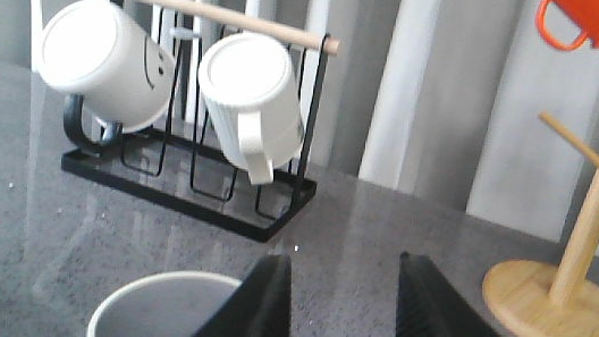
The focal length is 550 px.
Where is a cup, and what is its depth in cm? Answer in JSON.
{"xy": [247, 83], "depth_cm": 46.5}
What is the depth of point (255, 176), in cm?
48.0
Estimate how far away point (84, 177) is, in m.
0.530
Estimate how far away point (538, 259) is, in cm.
57.4
